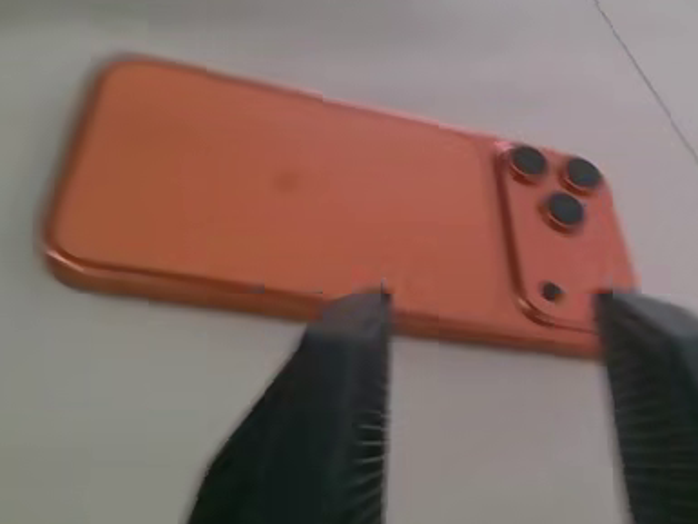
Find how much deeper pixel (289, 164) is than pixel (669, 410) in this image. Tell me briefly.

Behind pixel (669, 410), at a greater camera distance, sits pixel (289, 164), by 0.141 m.

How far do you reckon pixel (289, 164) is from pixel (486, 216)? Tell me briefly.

Pixel (289, 164) and pixel (486, 216) sit about 0.061 m from each other.

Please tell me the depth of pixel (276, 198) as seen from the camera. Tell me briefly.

The estimated depth of pixel (276, 198) from the camera is 0.199 m.

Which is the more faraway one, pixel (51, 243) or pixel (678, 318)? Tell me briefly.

Between pixel (51, 243) and pixel (678, 318), the one lying at greater depth is pixel (51, 243).

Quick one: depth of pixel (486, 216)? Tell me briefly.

In this image, the depth of pixel (486, 216) is roughly 0.216 m.

